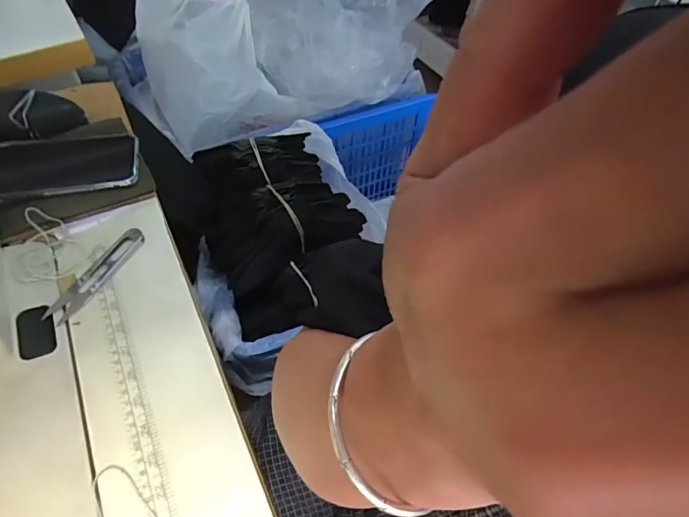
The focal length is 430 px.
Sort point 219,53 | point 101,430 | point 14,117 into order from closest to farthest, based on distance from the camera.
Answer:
point 101,430, point 14,117, point 219,53

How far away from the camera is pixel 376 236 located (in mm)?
814

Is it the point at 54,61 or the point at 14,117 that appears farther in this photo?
the point at 54,61

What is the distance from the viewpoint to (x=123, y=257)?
1.422 feet

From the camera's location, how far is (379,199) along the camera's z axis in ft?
3.603

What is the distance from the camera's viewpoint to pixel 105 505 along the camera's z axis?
0.317m

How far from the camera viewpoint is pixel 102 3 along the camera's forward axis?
3.540 ft

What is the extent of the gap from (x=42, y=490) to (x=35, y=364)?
0.107 m

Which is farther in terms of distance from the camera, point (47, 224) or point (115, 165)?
point (115, 165)

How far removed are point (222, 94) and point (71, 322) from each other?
0.519 m

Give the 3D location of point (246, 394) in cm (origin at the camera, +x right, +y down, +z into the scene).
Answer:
(-14.3, 19.9, 62.7)

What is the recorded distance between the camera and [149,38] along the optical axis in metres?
0.796

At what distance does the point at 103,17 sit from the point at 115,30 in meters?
0.051

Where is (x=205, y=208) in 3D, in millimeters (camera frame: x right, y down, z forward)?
(-197, -71, 606)

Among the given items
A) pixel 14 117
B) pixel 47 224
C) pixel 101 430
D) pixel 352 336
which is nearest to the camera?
pixel 352 336

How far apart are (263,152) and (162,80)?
32.6 centimetres

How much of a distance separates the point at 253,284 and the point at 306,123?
0.370 m

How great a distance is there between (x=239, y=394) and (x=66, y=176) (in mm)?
364

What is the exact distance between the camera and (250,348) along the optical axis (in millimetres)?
583

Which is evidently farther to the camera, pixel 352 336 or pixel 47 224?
pixel 47 224

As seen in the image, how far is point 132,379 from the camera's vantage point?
370 millimetres

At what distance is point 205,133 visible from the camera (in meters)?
0.810

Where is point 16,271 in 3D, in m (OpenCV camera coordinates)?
(-0.322, 0.013, 0.419)
